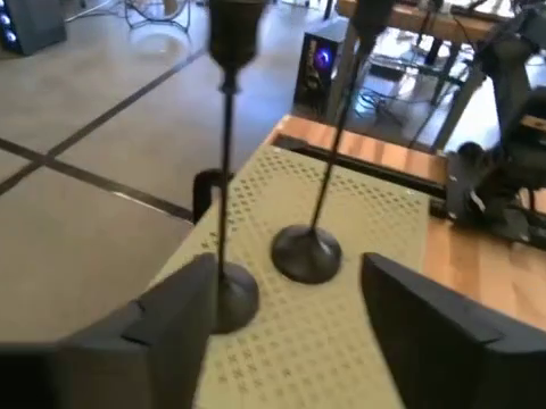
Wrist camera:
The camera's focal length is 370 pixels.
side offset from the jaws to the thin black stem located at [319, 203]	Right by 4 centimeters.
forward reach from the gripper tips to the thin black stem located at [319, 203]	20 centimeters.
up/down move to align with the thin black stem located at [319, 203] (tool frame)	Down by 5 centimeters.
